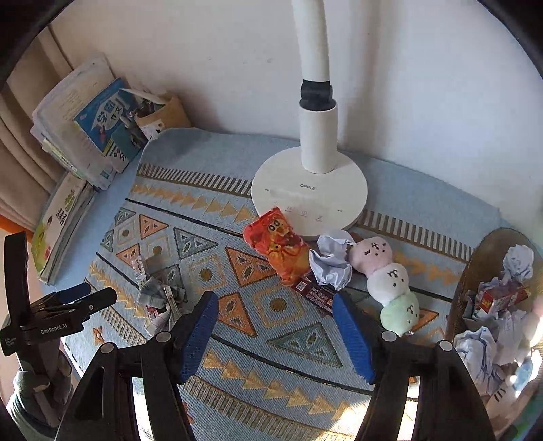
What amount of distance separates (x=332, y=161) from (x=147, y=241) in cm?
30.3

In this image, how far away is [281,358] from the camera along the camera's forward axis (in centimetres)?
19.7

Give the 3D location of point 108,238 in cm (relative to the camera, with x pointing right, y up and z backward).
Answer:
(-32.5, 0.4, -31.5)

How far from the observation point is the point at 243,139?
0.351 m

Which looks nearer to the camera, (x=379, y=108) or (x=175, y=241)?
(x=379, y=108)

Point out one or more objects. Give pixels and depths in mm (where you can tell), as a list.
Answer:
- orange snack bag [278,248]: 219 mm
- dark red packet [314,292]: 206 mm
- patterned mat [238,339]: 213 mm
- woven basket [475,268]
- crumpled paper ball [331,261]: 190 mm
- three-ball plush toy [387,275]: 186 mm

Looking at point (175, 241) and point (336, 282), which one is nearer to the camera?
point (336, 282)

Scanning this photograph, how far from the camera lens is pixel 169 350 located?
0.219 ft

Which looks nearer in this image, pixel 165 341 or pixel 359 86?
pixel 165 341

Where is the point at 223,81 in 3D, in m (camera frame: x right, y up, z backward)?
(-0.081, 0.257, -0.261)

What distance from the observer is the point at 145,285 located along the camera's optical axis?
0.226 m

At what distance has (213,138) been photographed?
0.361 meters

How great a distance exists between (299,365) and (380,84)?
0.339 meters

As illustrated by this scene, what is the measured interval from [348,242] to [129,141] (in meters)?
0.534

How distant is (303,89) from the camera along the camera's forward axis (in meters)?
0.174

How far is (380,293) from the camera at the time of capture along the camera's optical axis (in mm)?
184

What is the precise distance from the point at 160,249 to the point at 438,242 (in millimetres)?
395

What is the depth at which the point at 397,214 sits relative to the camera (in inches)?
9.52
